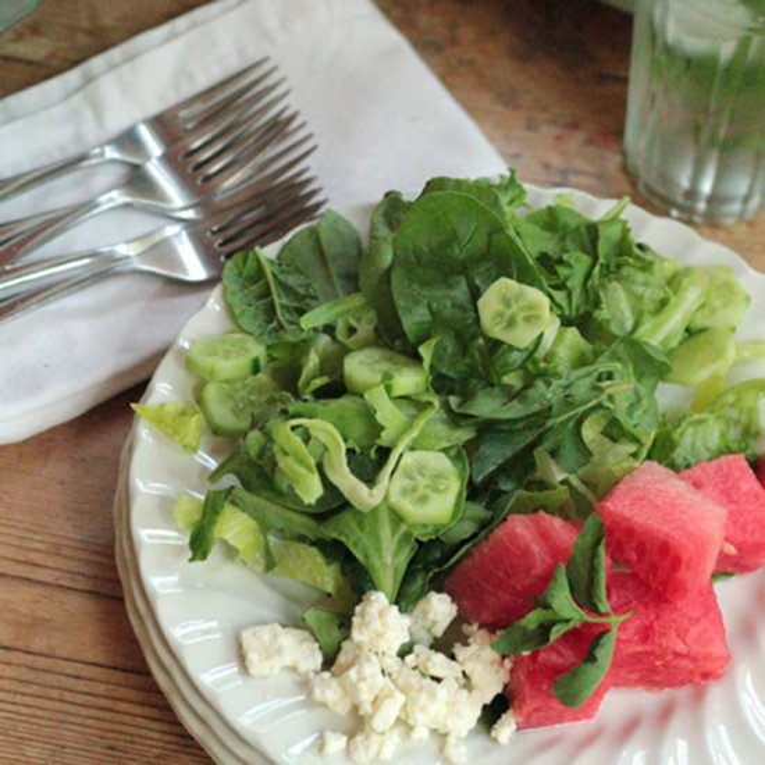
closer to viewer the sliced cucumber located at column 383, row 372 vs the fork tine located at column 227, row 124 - The sliced cucumber.
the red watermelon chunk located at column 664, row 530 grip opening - 4.2 centimetres.
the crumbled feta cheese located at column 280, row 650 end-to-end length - 2.5 centimetres.
